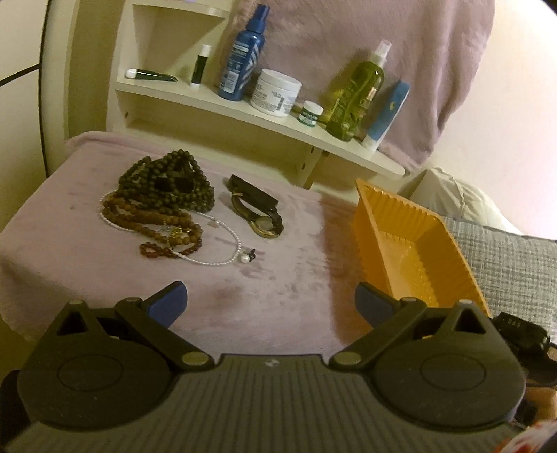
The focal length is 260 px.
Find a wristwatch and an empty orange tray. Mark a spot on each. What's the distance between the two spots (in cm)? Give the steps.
Wristwatch: at (257, 209), depth ≈ 34.2 cm
Empty orange tray: at (411, 244), depth ≈ 42.8 cm
Difference across the image ≈ 28.4 cm
Depth difference = 42.8 - 34.2 = 8.6 cm
Distance = √(difference across the image² + depth difference²) = √(28.4² + 8.6²) = 29.7 cm
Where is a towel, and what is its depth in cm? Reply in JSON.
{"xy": [365, 46], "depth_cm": 31.5}
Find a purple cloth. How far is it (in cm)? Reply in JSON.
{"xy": [70, 258], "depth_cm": 18.7}
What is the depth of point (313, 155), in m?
0.40
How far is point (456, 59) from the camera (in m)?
0.30
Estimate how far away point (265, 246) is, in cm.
29.7
